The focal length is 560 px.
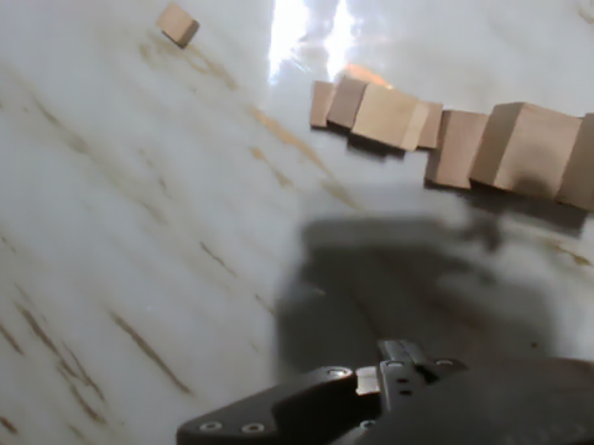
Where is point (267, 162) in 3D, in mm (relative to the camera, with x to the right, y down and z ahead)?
(-22, -45, 418)

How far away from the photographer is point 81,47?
1.345ft

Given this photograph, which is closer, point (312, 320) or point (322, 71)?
point (322, 71)

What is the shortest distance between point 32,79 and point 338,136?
0.229 m

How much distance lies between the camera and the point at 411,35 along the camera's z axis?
39.7 centimetres

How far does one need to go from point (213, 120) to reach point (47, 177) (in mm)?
135

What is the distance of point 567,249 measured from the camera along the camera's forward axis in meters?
0.417

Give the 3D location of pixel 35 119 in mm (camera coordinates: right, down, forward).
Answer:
(-195, -77, 421)

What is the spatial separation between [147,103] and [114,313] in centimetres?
16.7

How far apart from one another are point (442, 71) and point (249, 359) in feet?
0.864

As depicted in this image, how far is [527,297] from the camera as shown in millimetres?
425

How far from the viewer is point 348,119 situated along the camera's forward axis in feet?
1.152

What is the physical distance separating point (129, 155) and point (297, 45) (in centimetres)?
14.9

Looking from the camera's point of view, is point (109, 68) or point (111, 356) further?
point (111, 356)

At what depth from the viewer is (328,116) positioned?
36.4 centimetres

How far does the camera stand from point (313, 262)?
42.9 cm

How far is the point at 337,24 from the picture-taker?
0.398m

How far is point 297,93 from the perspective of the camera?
408mm

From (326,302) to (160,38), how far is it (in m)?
0.231

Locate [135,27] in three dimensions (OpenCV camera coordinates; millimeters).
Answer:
(-116, -140, 405)
